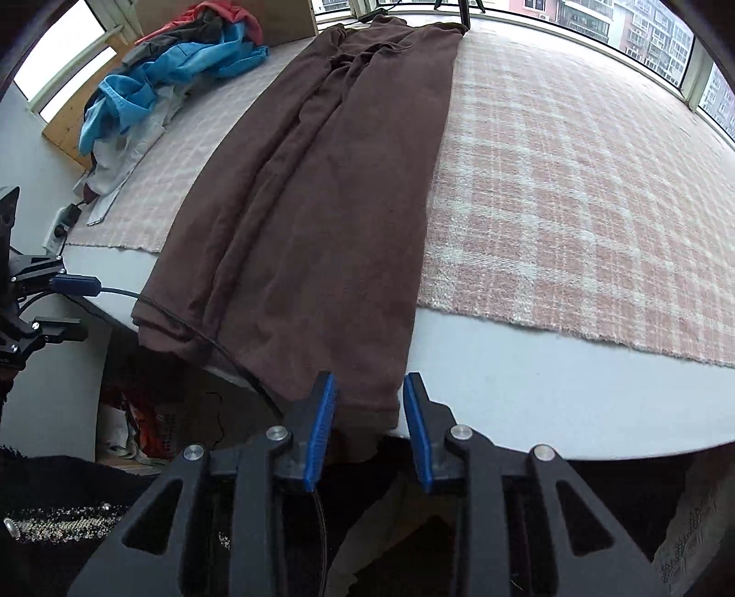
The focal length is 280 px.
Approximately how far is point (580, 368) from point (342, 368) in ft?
0.432

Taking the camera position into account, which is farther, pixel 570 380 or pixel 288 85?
pixel 288 85

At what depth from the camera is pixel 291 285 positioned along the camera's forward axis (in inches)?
6.15

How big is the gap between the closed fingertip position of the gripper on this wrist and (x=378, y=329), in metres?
0.027

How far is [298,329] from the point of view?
14.7 centimetres

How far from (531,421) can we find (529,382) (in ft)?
0.068

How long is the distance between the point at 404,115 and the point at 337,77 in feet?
0.445

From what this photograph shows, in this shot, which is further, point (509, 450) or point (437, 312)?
point (437, 312)

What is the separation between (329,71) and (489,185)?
0.242 meters

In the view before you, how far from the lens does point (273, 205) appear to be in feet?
0.626

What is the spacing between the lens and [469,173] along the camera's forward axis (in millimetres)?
175

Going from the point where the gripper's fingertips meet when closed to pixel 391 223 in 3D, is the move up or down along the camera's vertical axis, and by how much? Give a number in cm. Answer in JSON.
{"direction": "up", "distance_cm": 8.2}

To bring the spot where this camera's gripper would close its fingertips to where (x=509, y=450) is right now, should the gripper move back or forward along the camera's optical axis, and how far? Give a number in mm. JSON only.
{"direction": "back", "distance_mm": 63}

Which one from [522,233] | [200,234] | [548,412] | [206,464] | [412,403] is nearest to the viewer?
[206,464]

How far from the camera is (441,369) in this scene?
140 mm

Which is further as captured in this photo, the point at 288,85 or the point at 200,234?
the point at 288,85

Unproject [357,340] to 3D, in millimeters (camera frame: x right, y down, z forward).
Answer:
(-4, 17, 136)

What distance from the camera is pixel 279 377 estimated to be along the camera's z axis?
14.2 cm

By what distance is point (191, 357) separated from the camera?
0.553ft

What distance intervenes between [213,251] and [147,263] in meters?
0.113

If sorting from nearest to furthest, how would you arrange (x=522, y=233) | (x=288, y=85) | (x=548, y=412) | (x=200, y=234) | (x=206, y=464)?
1. (x=206, y=464)
2. (x=548, y=412)
3. (x=522, y=233)
4. (x=200, y=234)
5. (x=288, y=85)

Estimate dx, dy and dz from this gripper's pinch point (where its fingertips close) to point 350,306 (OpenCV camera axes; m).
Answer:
(-0.009, -0.036, 0.011)

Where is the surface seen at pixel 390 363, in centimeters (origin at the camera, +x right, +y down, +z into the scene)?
(1.2, 2.7, 13.2)

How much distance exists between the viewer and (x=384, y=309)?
139 mm

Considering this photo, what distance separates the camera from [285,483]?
0.203 ft

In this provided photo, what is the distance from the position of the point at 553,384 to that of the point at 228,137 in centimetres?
34.5

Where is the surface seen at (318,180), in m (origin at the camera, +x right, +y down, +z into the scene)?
(-0.032, -0.085, 0.178)
